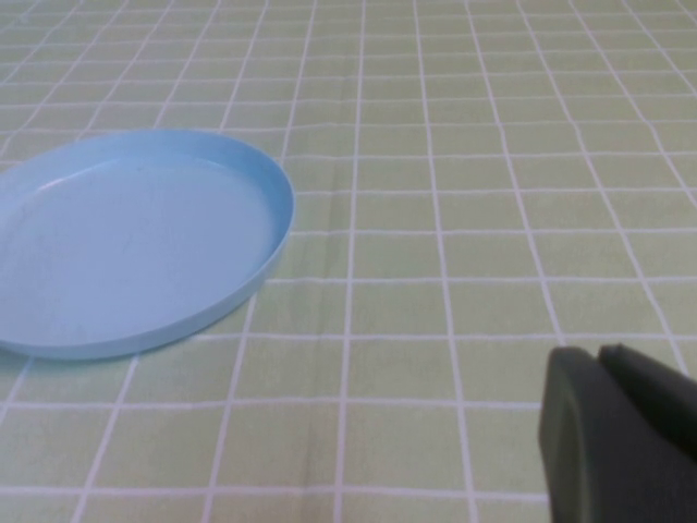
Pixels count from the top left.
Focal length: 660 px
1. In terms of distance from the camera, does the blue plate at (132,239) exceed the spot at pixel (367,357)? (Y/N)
Y
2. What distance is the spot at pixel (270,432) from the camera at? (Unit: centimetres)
roughly 28.1 centimetres
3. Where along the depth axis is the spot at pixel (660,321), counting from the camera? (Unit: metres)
roughly 0.323 metres
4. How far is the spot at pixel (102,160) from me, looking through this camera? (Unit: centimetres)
roughly 43.4 centimetres
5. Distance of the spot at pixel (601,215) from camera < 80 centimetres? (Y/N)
Y
